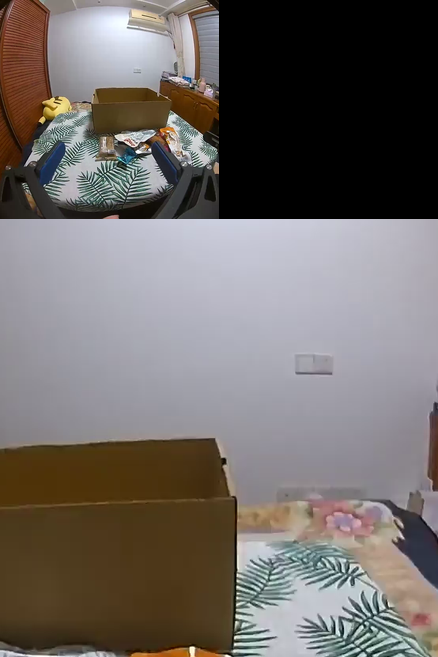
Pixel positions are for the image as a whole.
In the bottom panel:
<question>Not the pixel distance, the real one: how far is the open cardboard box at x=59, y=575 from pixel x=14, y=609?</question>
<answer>5.2 centimeters</answer>
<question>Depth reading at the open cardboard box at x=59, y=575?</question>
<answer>32.7 centimeters</answer>
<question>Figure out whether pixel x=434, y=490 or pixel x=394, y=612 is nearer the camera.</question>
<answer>pixel x=394, y=612</answer>
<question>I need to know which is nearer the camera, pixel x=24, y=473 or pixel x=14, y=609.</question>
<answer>pixel x=14, y=609</answer>
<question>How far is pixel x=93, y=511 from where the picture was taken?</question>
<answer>31.7 centimeters</answer>
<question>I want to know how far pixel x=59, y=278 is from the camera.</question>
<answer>202.6 centimeters</answer>
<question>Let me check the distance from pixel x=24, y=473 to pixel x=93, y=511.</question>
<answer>27.0 centimeters</answer>
